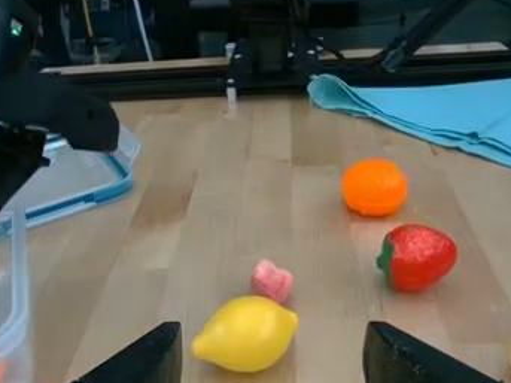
Operator: hey, quick one: if someone slid the yellow fruit at 243,342 over to the orange fruit at 371,181, would it be getting closer to the camera or farther from it?
Robot: farther
Operator: The yellow fruit at 243,342 wider than 8.7 centimetres? Reply YES or NO.
Robot: NO
Operator: Toward which side of the frame must the strawberry at 417,257 be moved to get to the yellow fruit at 243,342? Say left or right.
Robot: left
Operator: If someone slid the yellow fruit at 243,342 over to the orange fruit at 371,181, would it travel up or down in the frame?
Robot: up
